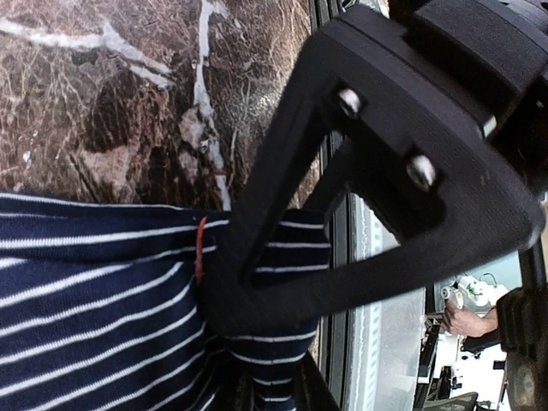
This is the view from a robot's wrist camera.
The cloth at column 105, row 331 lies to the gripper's left.
